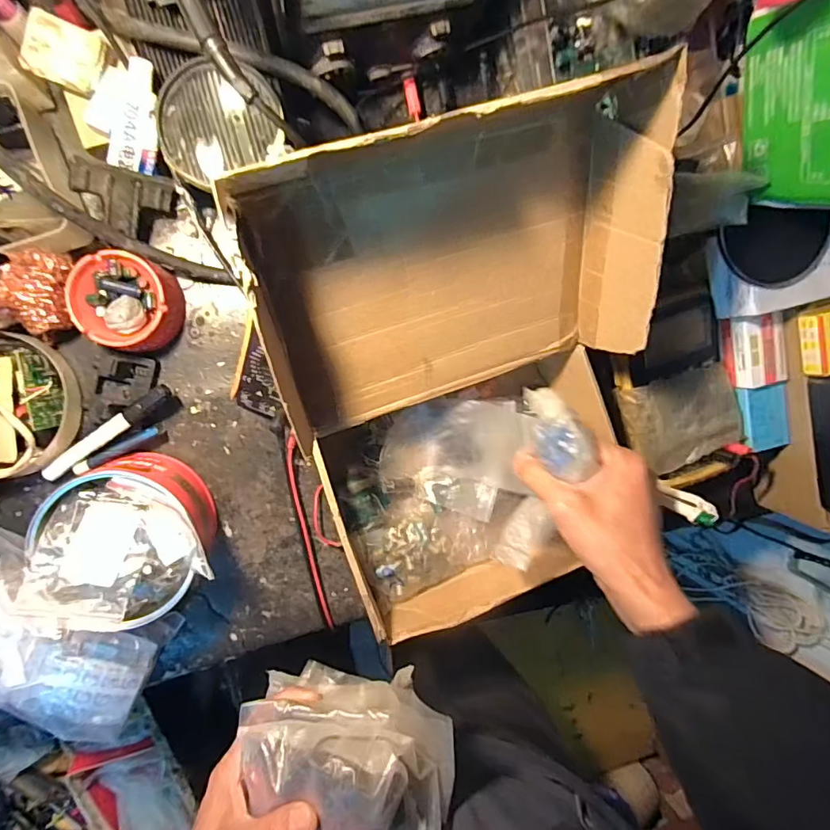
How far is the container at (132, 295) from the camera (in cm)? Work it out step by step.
Edge pixels: (64, 300), (184, 300)
True size ~ 10.4 cm
Size in the image = 184 - 64 = 120 px
Focal length ~ 500 px
Distance = focal length * true size / size in the image = 500 * 10.4 / 120 = 43.3 cm
